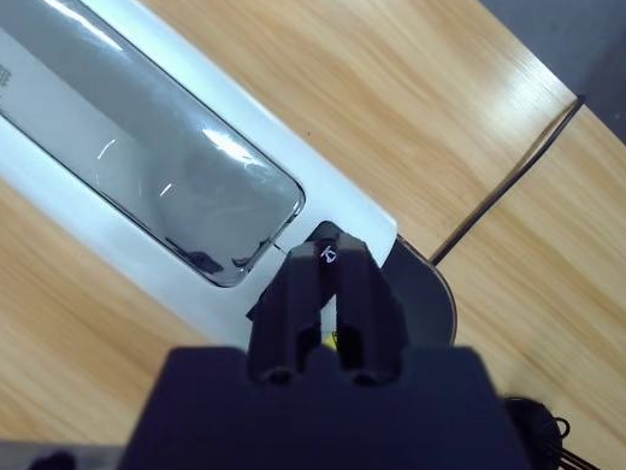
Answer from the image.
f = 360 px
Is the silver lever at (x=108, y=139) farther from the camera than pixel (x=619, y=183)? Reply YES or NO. NO
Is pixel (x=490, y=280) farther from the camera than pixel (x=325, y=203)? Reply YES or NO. YES
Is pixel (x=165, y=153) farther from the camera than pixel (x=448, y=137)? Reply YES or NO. NO
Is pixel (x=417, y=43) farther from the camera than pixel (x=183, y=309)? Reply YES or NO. YES
